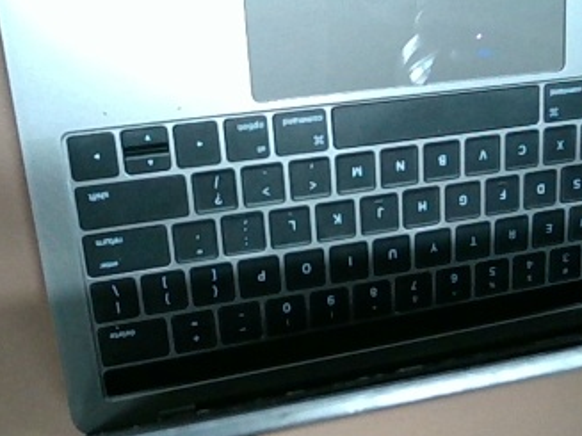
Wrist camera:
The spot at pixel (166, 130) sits 25 cm from the camera.
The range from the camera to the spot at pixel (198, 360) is 28 cm.
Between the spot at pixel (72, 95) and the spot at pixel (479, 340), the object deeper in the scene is the spot at pixel (479, 340).
